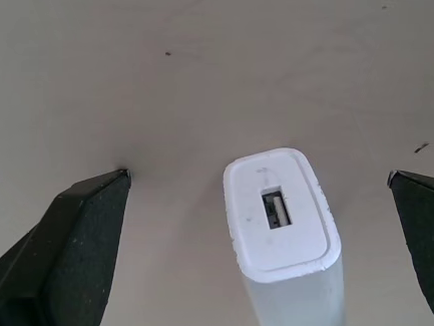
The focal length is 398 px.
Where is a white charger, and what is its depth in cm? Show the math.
Location: (286, 249)
Endpoints: (240, 270), (341, 242)
Size in the image = sqrt((341 - 240)^2 + (270 - 242)^2) = 105 px
Physical size: about 2.3 cm
Distance = focal length * physical size / size in the image = 398 * 2.3 / 105 = 8.7 cm
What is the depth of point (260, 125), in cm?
10.4
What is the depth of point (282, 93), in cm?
9.8
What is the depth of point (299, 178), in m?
0.10
